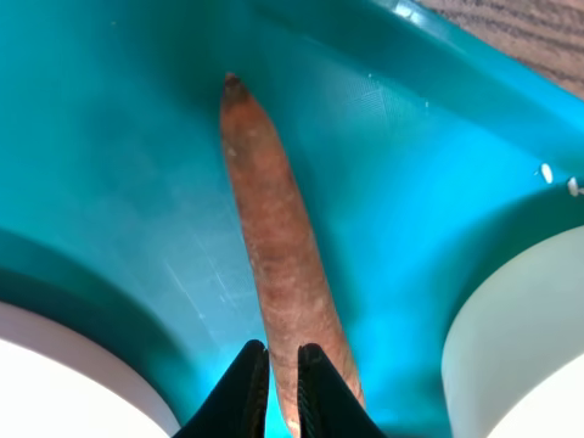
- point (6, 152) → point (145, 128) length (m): 0.039
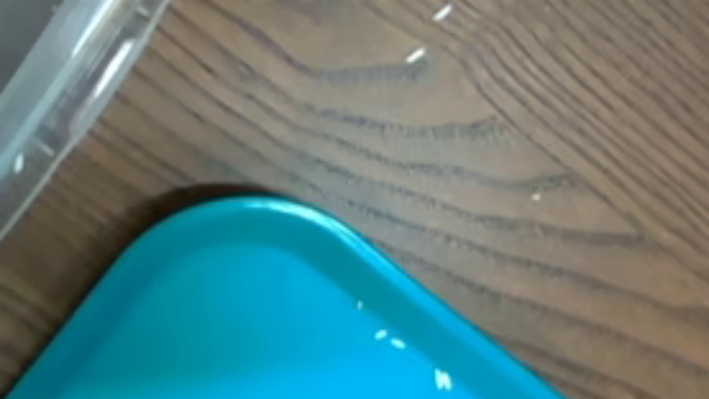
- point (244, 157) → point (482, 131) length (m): 0.074
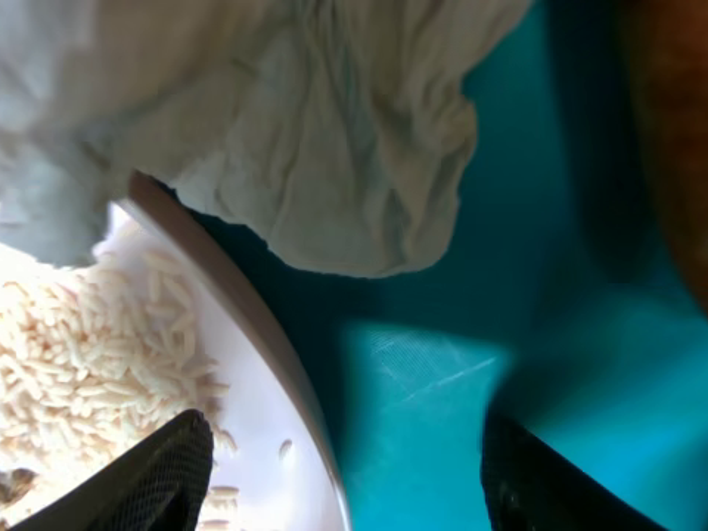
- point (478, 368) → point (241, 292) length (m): 0.045
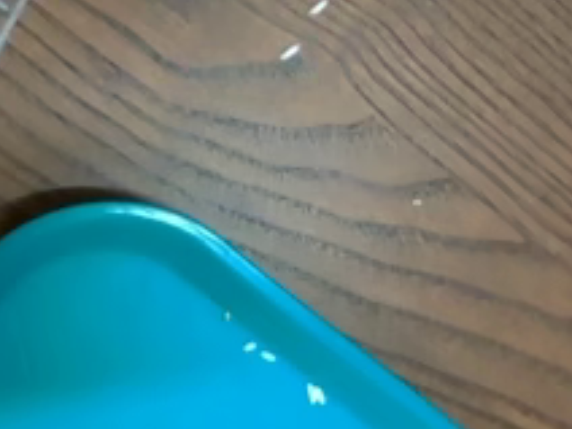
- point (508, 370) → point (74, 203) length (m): 0.147
